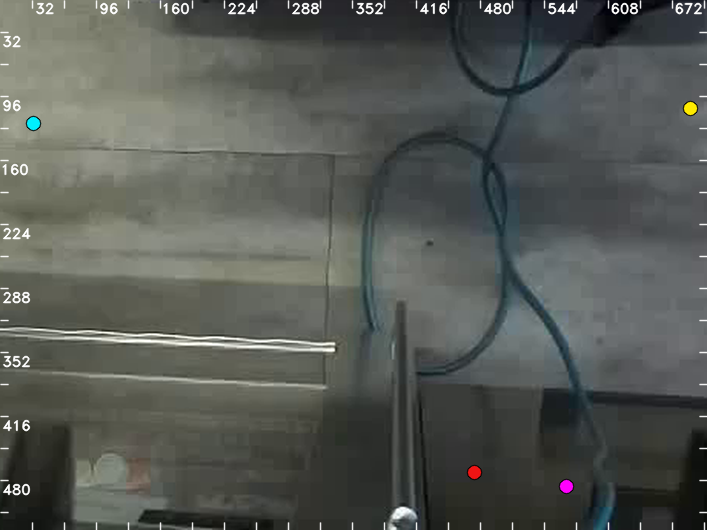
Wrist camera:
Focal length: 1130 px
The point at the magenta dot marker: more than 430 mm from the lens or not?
Yes
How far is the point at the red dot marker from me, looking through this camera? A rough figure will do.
Close to 938 mm.
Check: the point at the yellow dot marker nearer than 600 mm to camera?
No
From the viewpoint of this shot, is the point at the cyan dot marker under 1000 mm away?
No
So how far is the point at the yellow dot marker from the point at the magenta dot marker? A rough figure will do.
Close to 544 mm.
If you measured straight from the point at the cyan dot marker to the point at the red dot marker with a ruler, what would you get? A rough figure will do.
Close to 706 mm.
